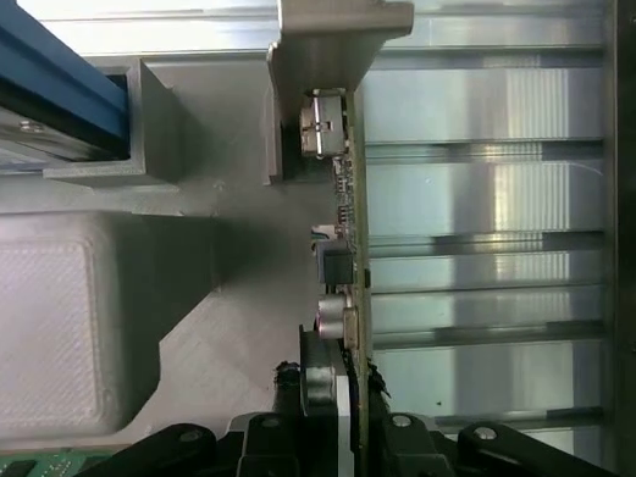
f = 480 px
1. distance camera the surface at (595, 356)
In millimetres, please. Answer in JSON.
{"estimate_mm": 215}
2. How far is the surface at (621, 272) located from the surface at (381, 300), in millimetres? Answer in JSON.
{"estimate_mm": 98}
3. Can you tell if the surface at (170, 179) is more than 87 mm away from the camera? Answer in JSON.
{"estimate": true}
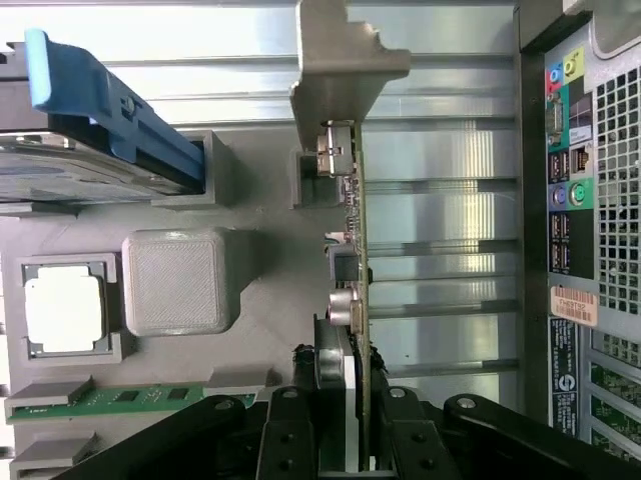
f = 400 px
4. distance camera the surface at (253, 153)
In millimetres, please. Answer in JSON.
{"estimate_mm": 244}
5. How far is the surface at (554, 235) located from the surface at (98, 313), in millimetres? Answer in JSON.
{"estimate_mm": 272}
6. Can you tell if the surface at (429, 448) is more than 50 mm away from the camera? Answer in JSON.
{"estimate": true}
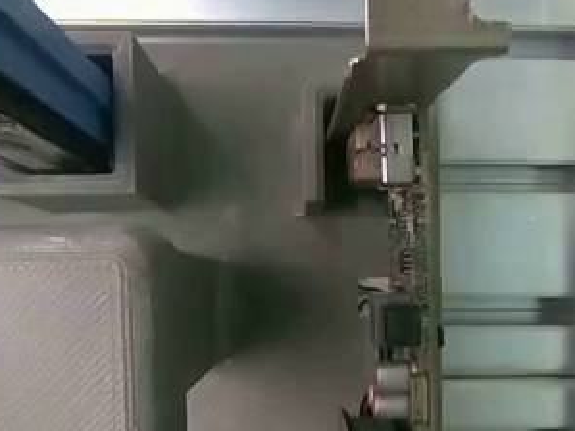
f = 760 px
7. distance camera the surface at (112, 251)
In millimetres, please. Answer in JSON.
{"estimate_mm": 80}
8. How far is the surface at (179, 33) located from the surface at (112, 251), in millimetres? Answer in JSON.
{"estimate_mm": 162}
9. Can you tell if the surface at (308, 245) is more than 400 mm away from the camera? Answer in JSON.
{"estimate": false}
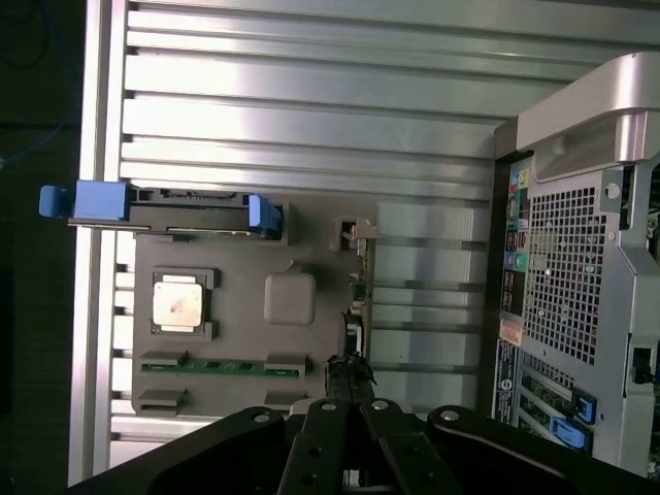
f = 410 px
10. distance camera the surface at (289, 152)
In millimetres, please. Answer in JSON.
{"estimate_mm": 375}
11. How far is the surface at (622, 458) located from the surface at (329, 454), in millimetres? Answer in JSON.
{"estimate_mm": 222}
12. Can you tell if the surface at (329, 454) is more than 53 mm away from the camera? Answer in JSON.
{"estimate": true}
